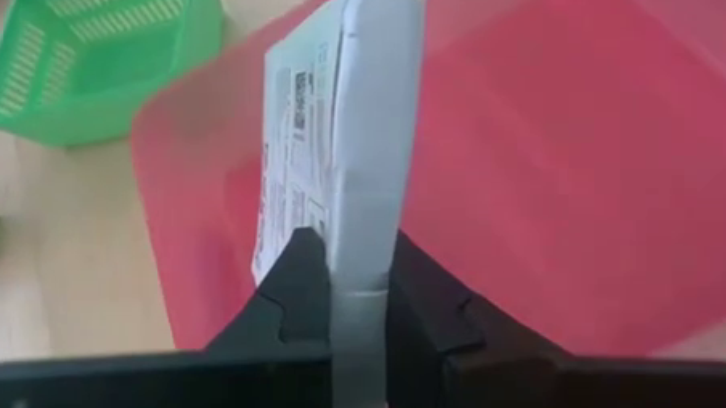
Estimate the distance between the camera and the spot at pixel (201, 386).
~3.5 cm
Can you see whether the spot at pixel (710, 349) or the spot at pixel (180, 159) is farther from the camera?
the spot at pixel (180, 159)
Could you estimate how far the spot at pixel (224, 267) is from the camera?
~25.3 cm
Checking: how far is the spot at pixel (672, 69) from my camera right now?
~23.7 cm
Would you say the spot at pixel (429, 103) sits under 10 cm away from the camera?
no
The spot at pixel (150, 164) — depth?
~23.2 cm
